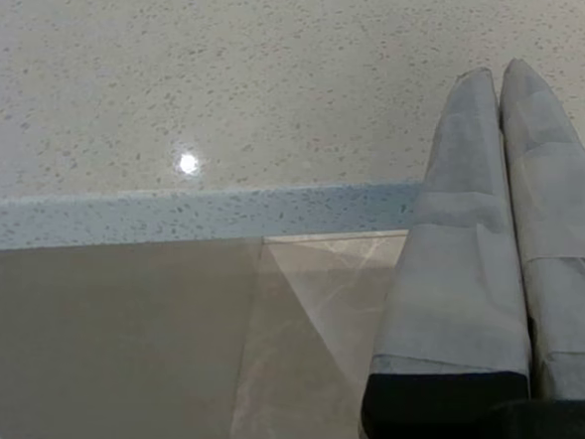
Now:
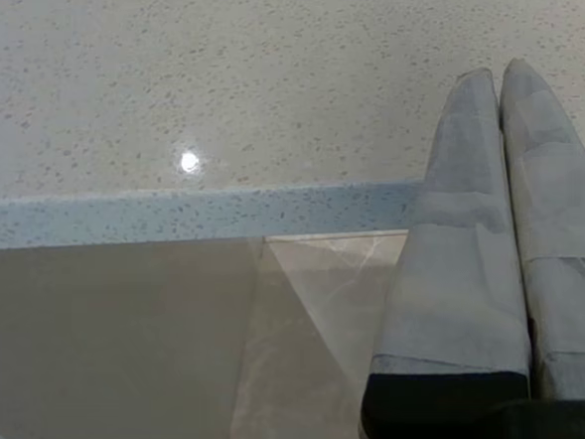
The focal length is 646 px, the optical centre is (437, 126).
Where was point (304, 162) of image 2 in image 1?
[303, 162]
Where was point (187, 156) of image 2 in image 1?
[186, 157]
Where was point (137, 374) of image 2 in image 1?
[136, 376]
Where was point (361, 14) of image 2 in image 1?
[359, 15]
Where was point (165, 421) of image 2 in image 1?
[164, 422]
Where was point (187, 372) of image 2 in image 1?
[186, 374]
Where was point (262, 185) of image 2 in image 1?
[261, 185]
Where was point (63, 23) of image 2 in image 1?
[62, 24]
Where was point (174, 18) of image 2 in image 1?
[173, 19]
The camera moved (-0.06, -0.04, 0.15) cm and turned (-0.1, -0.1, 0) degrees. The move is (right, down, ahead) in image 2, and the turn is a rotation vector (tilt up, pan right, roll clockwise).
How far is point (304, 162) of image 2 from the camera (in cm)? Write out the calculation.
In image 1: (303, 162)
Lens distortion: small
Corrected for the turn = (303, 162) rotated by (0.1, 0.1, 0) degrees = (304, 161)
Shift in y = 161 - 162 = -1 px, too small to triangulate
Depth by eye ≈ 31.9 cm
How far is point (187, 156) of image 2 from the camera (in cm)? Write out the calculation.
In image 1: (186, 157)
Lens distortion: small
Corrected for the turn = (186, 157) rotated by (0.1, 0.1, 0) degrees = (187, 156)
Shift in x = 187 - 187 = 0 px, too small to triangulate
Depth by eye ≈ 32.4 cm
